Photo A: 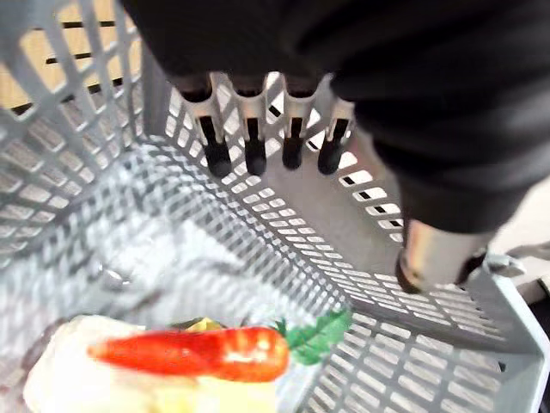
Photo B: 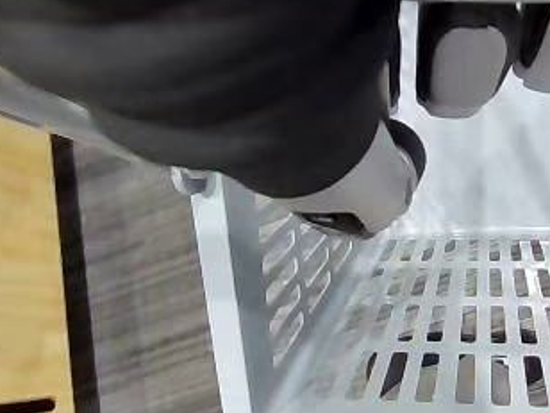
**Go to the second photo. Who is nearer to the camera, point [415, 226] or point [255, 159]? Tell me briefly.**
Point [255, 159] sits closer.

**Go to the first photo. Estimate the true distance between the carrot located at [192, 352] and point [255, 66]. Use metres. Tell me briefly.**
I get 0.166 meters.

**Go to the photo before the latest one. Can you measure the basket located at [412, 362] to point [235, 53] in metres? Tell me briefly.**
It comes to 0.290 meters.

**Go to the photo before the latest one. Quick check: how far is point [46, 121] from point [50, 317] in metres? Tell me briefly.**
Close to 0.162 meters.

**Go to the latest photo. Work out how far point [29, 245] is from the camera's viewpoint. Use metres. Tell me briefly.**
0.853 meters.

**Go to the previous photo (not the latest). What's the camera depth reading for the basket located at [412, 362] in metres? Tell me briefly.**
0.247 meters, roughly.

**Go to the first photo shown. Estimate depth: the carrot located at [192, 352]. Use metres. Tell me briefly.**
I'd say 0.165 meters.

